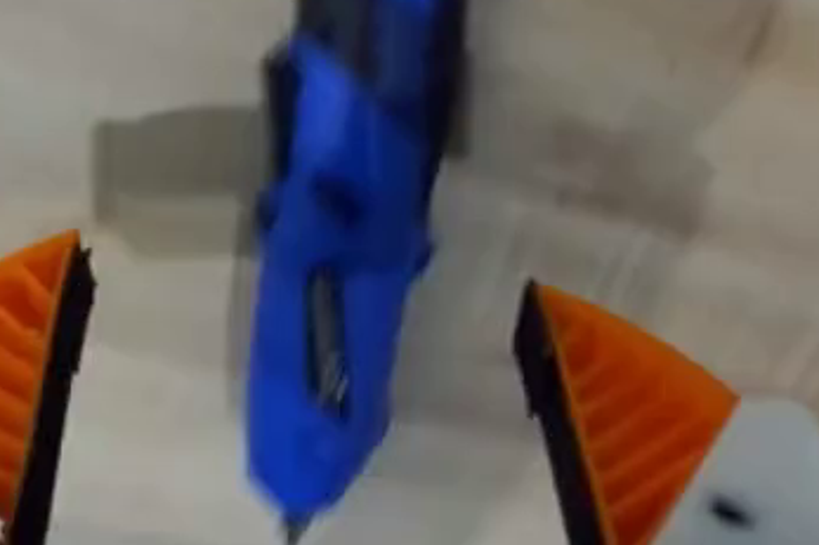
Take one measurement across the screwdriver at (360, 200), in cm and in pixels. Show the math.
True size ~ 4.9 cm
Opposite edges: (264, 192), (431, 206)
Apparent size = sqrt((431 - 264)**2 + (206 - 192)**2) = 168 px
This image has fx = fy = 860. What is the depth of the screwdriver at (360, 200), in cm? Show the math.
Distance from the camera = focal length * true size / apparent size = 860 * 4.9 / 168 = 25.1 cm
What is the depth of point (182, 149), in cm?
27.8
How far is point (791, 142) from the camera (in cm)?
28.4
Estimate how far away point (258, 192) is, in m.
0.284
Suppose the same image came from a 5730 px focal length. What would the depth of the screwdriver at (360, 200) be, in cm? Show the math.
Distance from the camera = focal length * true size / apparent size = 5730 * 4.9 / 168 = 167.1 cm
